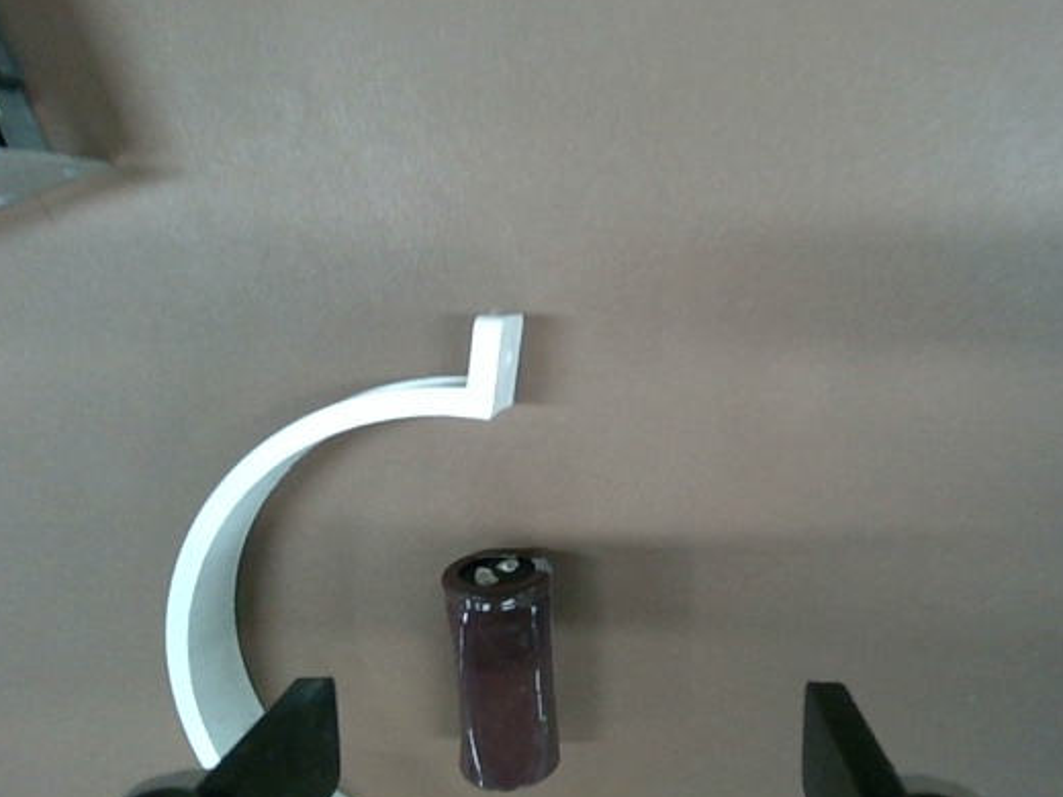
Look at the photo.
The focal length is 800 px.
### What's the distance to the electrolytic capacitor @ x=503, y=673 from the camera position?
I'd estimate 21.2 centimeters.

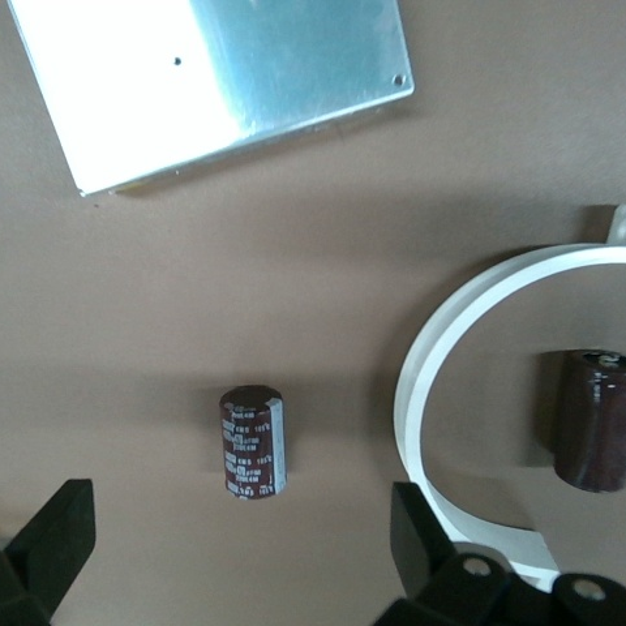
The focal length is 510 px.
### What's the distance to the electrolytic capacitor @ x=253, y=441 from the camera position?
I'd estimate 22.9 centimeters.

